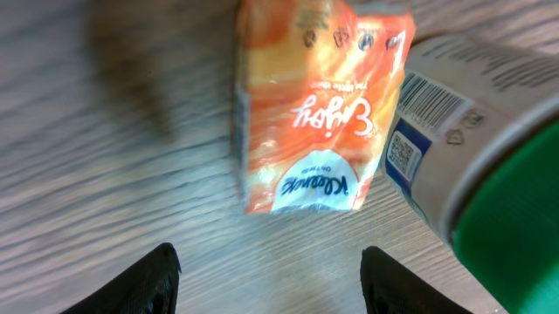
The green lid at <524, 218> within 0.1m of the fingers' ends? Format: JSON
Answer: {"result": true}
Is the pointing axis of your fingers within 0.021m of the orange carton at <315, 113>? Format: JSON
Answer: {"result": false}
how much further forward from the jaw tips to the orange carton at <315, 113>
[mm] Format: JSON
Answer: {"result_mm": 14}
